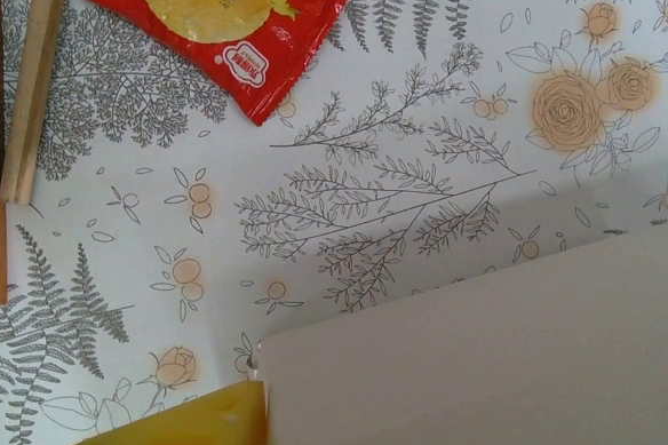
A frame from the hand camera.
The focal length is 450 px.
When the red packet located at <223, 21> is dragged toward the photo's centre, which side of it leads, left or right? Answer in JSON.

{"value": "right"}

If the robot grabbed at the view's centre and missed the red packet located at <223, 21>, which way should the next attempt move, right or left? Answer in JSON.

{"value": "left"}

